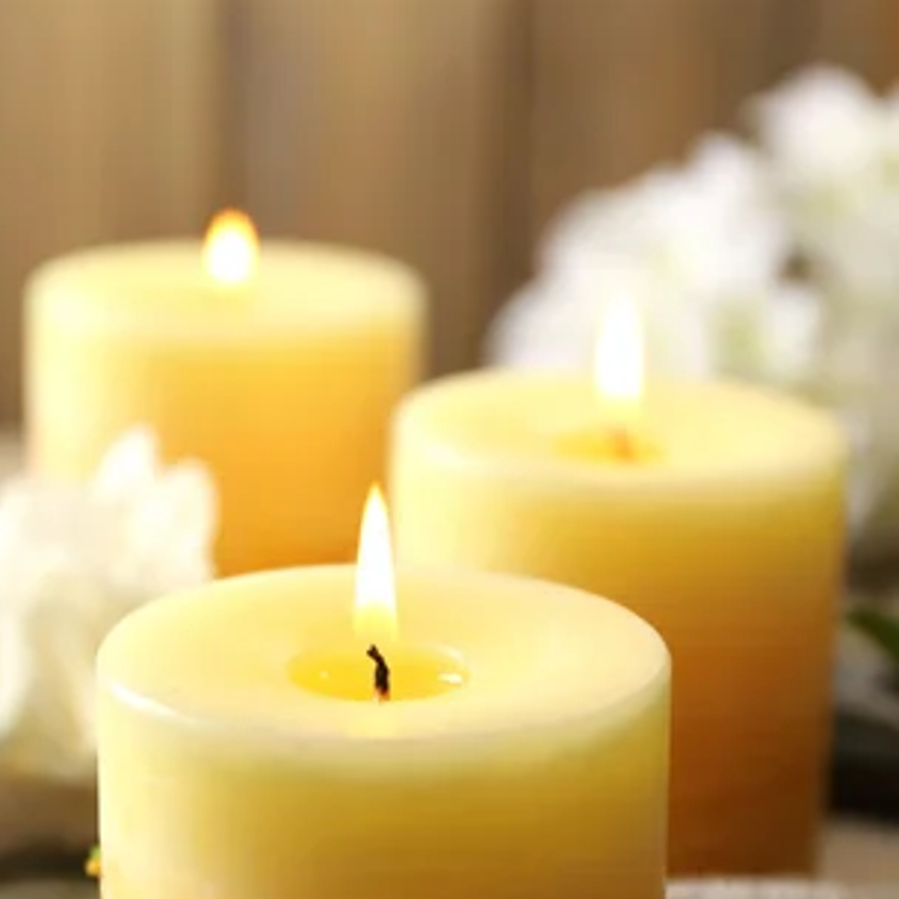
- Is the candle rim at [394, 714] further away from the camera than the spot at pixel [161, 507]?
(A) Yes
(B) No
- (B) No
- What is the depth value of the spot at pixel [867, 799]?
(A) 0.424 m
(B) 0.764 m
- (B) 0.764 m
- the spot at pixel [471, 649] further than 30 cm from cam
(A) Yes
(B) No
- (A) Yes
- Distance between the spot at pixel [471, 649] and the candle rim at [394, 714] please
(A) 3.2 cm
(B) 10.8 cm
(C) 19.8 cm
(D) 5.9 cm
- (A) 3.2 cm
